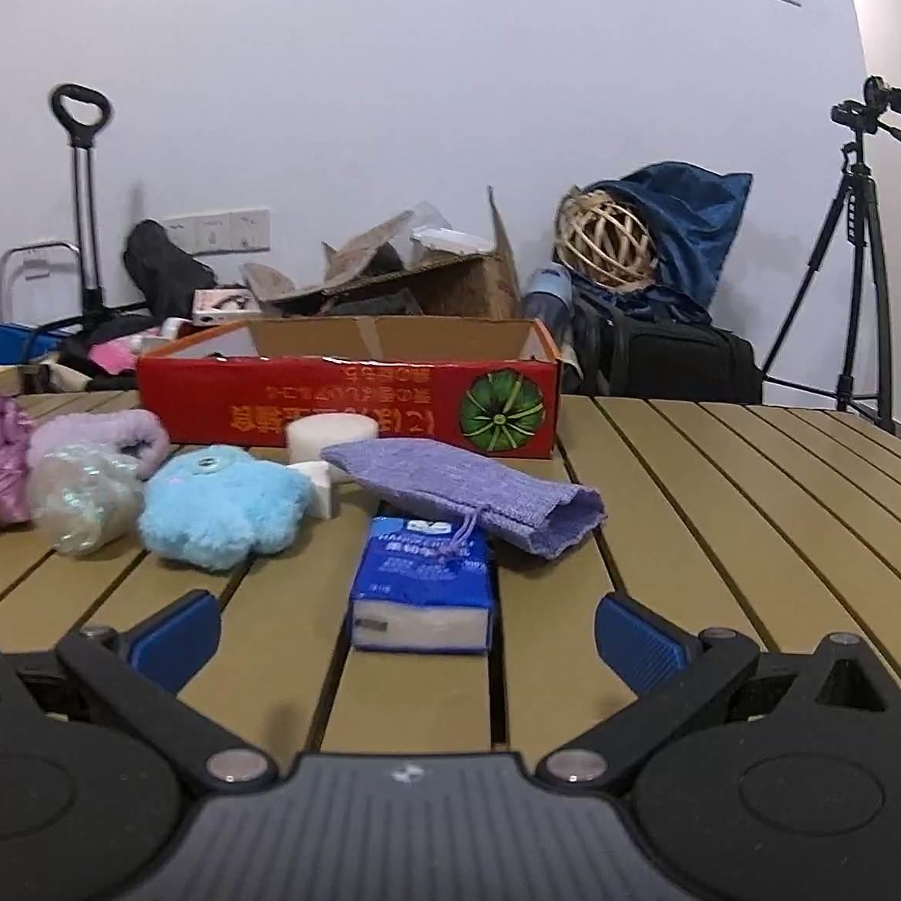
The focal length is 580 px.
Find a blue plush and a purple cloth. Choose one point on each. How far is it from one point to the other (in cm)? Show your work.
Blue plush: pixel (216, 504), depth ≈ 26.8 cm
Purple cloth: pixel (431, 479), depth ≈ 28.6 cm
Gap across the image ≈ 10.5 cm
Depth gap = 28.6 − 26.8 = 1.8 cm
Distance = √(gap across the image² + depth gap²) = √(10.5² + 1.8²) = 10.7 cm
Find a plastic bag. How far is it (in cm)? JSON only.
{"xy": [82, 486], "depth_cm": 26.1}
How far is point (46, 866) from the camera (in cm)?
3.5
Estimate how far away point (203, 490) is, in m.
0.27
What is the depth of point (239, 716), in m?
0.18
